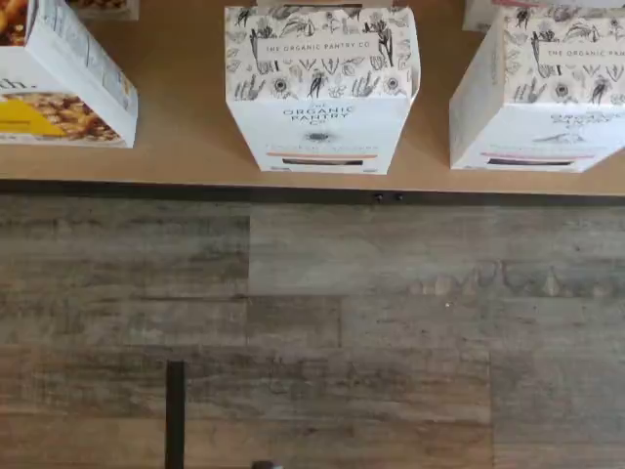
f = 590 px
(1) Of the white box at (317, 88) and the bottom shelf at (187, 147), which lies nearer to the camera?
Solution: The white box.
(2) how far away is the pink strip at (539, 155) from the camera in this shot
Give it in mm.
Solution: 484mm.
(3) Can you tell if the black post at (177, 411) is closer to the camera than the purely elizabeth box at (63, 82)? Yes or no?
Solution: No.
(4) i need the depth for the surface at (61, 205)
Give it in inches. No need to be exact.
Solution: 25in.
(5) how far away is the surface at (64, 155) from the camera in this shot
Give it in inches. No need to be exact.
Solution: 22in.
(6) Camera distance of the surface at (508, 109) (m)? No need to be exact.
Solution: 0.38m.
